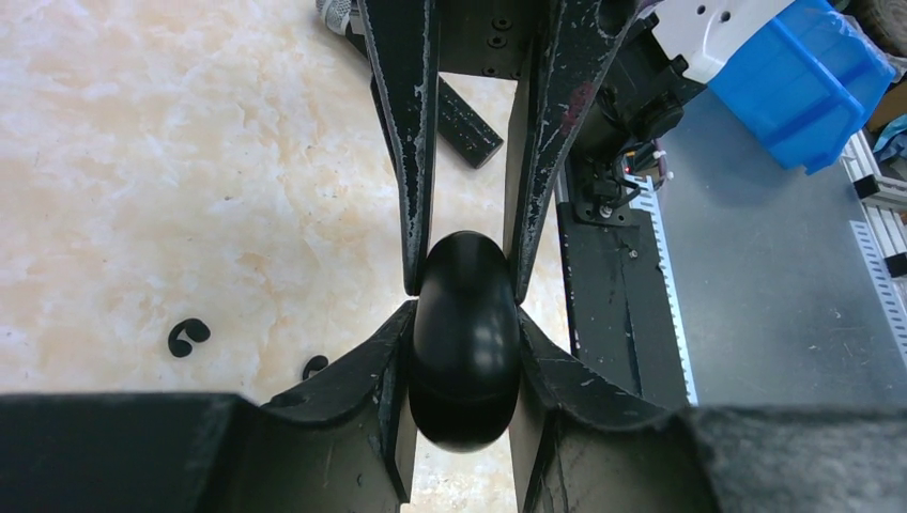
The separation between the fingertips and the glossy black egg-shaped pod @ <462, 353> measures 48 mm.
